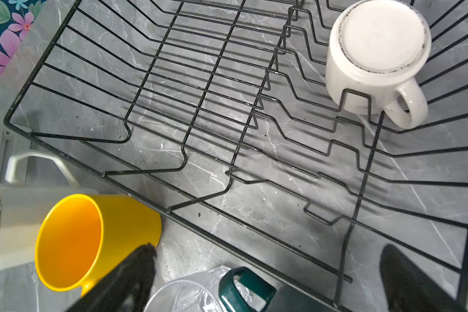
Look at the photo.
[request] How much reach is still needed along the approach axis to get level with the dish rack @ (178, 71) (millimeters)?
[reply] Approx. 311 mm.
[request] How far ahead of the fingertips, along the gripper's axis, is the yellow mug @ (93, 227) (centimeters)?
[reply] Approx. 14.1 cm.
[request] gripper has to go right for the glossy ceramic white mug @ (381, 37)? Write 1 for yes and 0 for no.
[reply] 1
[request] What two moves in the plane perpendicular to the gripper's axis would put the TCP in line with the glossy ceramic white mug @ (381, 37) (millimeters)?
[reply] 101 mm right / 55 mm up.
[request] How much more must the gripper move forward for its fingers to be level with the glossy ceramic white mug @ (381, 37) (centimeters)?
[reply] Approx. 14.8 cm.
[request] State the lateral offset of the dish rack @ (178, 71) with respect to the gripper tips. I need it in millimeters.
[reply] 132 mm left.
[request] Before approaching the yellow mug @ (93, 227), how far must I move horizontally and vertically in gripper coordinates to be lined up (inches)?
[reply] 8.0 in left / 5.9 in down.
